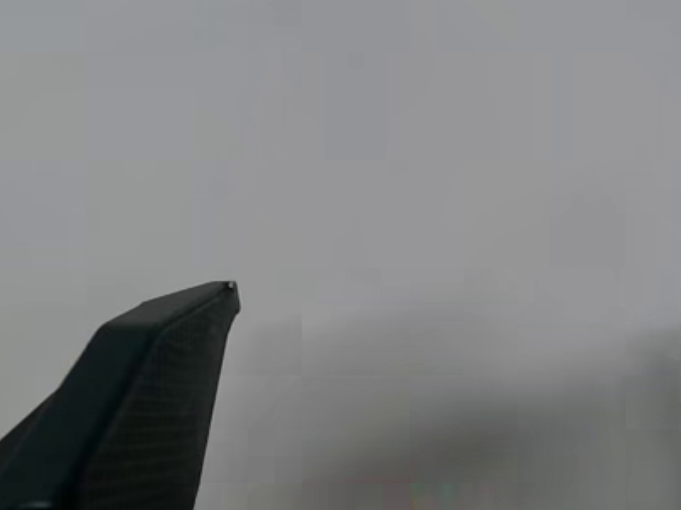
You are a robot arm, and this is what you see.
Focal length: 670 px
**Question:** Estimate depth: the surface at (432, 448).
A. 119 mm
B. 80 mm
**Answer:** A.

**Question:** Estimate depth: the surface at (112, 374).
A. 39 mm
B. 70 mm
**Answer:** B.

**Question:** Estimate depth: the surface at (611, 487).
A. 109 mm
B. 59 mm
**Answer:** A.

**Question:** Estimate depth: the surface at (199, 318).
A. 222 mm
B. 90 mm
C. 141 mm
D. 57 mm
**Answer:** B.

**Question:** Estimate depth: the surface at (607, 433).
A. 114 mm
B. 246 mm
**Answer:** A.

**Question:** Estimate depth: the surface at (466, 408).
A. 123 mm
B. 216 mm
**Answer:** A.

